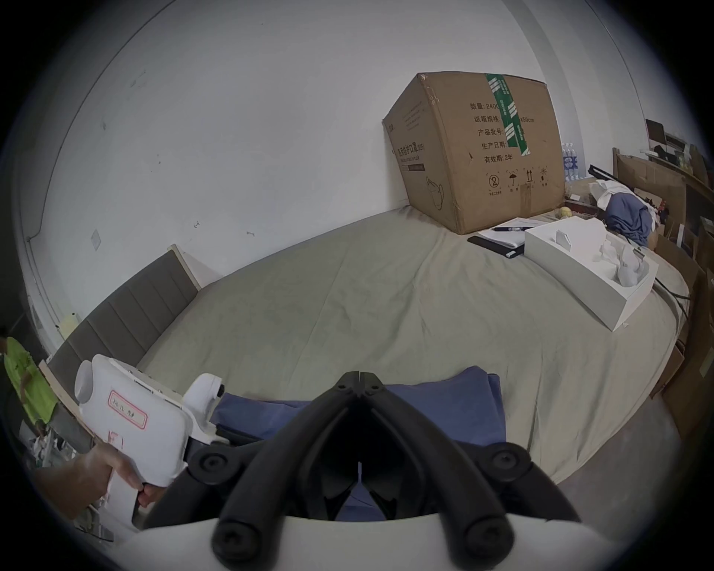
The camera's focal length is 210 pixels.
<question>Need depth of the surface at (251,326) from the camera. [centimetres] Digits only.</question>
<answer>52.4</answer>
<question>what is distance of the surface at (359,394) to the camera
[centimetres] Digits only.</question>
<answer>8.6</answer>
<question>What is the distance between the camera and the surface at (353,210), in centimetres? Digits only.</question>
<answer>112.4</answer>
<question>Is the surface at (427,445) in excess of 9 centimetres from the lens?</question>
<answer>no</answer>
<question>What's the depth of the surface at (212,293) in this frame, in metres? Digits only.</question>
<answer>0.988</answer>
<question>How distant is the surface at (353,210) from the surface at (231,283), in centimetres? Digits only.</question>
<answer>76.7</answer>
